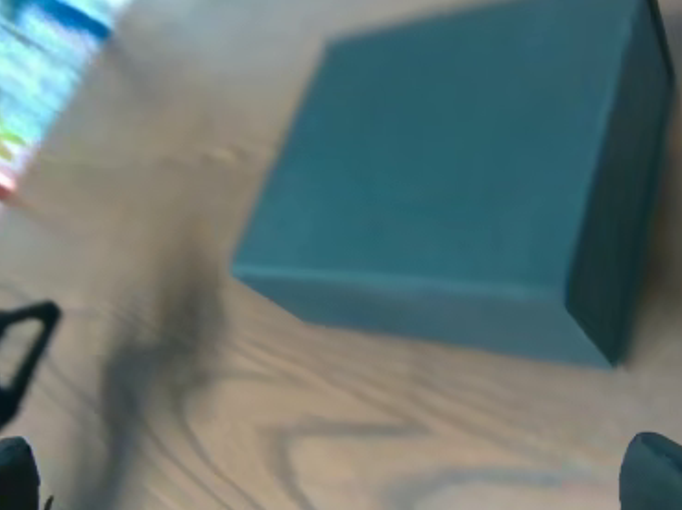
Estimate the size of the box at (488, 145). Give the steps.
Real size ≈ 20.8 cm
Opposite edges: (298, 115), (659, 173)
Apparent size = √((659 - 298)² + (173 - 115)²) = 366 px
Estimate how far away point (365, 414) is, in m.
0.353
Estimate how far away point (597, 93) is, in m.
0.257
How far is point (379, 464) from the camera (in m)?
0.332
